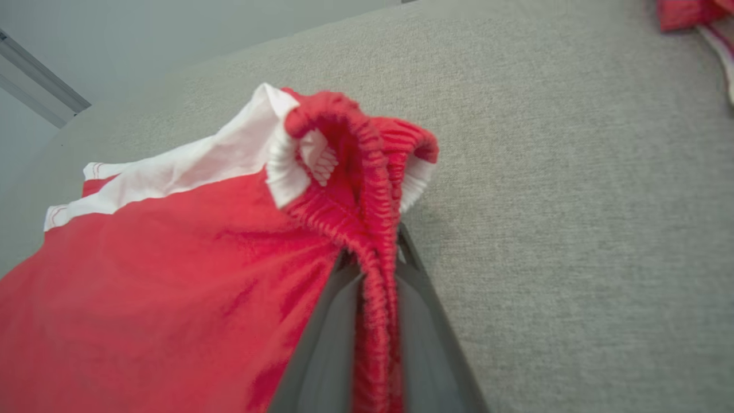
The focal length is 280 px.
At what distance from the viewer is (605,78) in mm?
153

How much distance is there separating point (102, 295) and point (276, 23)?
0.615 metres

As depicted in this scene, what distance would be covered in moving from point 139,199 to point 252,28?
0.571 meters

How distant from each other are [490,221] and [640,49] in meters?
0.146

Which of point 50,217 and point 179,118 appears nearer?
point 50,217

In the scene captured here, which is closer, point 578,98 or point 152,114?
point 578,98

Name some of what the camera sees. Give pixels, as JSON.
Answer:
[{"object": "ribbed waistband", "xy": [356, 171]}]

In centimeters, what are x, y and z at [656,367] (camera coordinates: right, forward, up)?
(9.7, 9.0, -5.5)

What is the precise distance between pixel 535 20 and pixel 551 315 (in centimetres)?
20.4

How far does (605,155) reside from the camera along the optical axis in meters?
0.130

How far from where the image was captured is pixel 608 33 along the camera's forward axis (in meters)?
0.172

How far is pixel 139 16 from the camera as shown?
59.5cm

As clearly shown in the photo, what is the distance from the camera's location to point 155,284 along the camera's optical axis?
15.2cm

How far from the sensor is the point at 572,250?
0.375 ft

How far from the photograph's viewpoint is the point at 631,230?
4.39 inches

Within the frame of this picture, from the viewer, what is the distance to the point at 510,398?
99 mm

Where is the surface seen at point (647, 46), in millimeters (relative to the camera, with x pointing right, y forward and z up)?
(163, 158, 94)
